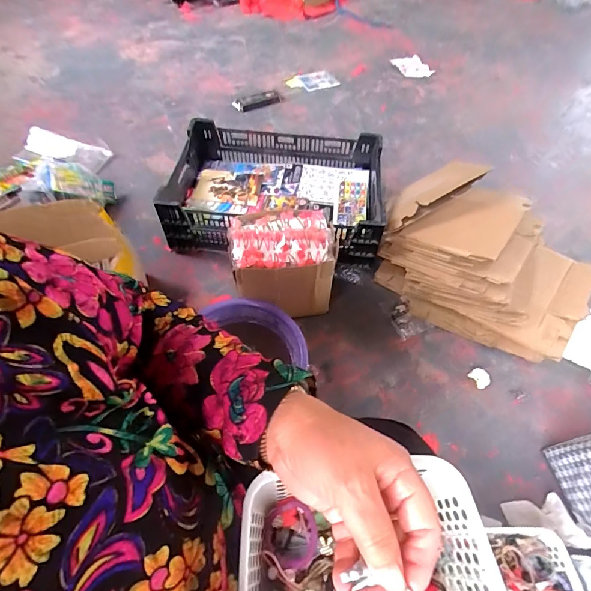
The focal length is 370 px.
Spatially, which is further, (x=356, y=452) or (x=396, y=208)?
(x=396, y=208)

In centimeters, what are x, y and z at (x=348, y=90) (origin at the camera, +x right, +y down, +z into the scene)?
(23.7, -91.3, 163.2)

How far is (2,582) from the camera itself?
14.5 cm

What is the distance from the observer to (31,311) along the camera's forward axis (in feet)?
0.569

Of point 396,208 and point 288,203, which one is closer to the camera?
point 396,208

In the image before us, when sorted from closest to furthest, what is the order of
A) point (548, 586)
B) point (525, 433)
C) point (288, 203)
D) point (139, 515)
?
point (139, 515), point (548, 586), point (525, 433), point (288, 203)

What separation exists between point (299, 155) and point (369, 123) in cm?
47.3

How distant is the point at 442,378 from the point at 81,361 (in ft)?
2.824

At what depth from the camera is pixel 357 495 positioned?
0.653 feet

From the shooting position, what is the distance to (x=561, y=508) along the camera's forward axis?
721 mm

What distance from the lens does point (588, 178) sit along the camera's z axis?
1370 mm

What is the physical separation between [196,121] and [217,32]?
120.1cm

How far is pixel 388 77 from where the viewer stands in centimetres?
172.4

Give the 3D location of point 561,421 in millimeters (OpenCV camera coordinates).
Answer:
(615, 291, 848)

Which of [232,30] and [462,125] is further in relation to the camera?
[232,30]

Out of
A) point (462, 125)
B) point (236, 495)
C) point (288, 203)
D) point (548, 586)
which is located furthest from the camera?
point (462, 125)

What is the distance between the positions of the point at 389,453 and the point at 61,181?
1281 mm

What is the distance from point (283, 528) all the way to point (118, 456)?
0.711 ft

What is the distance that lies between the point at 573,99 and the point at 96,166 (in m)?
2.066

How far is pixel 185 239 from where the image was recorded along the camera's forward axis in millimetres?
1062

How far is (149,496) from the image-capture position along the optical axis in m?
0.204

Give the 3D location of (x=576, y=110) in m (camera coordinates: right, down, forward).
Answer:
(1.242, -0.815, 1.618)

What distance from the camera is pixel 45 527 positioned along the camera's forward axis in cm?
16.2
